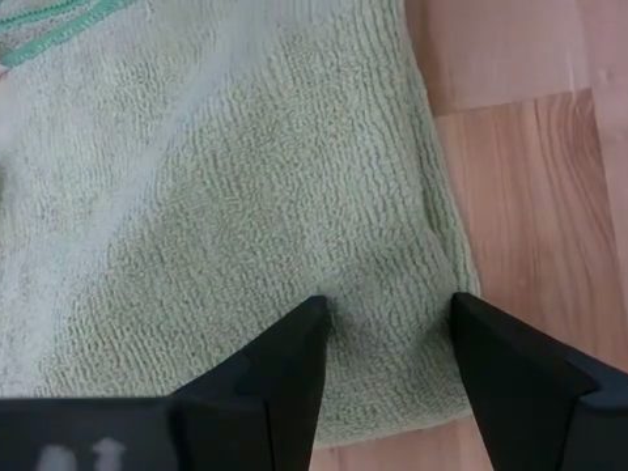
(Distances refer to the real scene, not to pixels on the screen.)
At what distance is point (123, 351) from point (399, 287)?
0.086m

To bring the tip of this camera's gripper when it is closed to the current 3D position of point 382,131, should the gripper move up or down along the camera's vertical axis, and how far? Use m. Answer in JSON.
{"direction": "up", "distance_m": 0.048}

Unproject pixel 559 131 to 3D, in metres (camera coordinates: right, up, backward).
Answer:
(0.064, 0.027, -0.106)

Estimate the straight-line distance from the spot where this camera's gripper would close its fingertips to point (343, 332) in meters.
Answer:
0.014

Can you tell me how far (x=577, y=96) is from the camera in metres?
0.105

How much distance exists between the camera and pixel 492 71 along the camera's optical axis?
0.371 feet

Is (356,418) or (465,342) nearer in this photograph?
(465,342)

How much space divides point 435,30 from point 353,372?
3.90 inches

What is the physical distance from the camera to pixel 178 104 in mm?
137

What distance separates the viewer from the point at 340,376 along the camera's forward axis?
0.113m

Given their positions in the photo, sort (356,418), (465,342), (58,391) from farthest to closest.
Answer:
1. (58,391)
2. (356,418)
3. (465,342)

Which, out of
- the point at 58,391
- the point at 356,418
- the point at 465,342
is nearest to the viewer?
the point at 465,342

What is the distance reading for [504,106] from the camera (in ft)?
0.364

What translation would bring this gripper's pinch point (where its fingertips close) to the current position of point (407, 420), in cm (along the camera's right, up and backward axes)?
(0.6, -2.9, -0.1)

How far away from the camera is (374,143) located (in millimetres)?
113

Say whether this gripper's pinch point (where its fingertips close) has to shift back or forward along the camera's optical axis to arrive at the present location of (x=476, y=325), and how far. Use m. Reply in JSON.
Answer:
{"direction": "back", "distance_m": 0.023}

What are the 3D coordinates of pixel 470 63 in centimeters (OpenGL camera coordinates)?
(4.4, 4.8, -11.6)

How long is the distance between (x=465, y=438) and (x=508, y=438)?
38mm

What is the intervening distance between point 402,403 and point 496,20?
10.8 cm

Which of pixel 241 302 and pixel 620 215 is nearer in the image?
pixel 620 215

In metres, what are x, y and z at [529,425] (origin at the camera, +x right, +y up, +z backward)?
(0.035, -0.031, -0.066)

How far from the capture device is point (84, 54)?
15.4 centimetres

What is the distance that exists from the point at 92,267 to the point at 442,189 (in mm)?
109

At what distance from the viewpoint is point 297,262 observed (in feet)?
0.393

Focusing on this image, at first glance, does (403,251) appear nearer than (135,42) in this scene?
Yes

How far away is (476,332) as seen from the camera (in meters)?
0.085

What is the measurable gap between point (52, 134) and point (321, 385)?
13.2 centimetres
